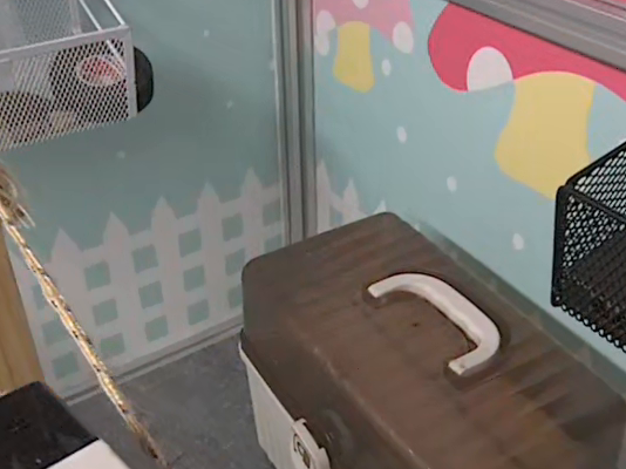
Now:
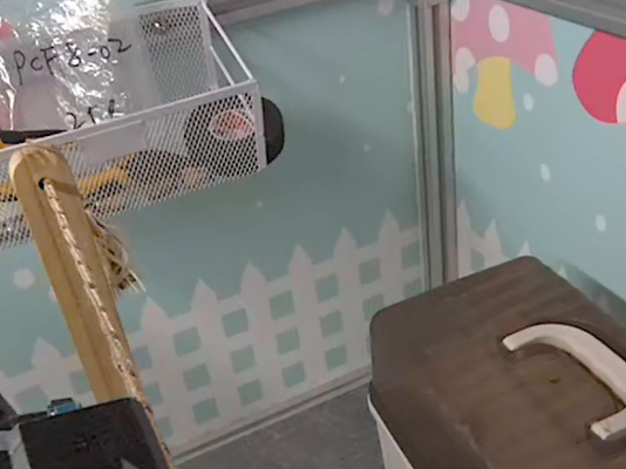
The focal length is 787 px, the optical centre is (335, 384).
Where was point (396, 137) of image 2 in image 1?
[258, 95]
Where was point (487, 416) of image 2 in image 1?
[356, 356]
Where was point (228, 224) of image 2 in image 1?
[89, 174]
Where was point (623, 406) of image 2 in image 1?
[475, 346]
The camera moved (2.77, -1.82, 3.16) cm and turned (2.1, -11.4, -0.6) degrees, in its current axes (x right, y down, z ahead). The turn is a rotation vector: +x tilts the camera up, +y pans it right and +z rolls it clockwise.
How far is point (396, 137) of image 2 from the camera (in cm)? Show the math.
Same point in image 1: (258, 95)
Lens distortion: small, but non-square pixels can throw off triangulation
Depth by eye: about 89.7 cm
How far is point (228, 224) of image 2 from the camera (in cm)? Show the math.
Same point in image 1: (89, 174)
Lens distortion: small, but non-square pixels can throw off triangulation
Depth by eye: about 85.9 cm
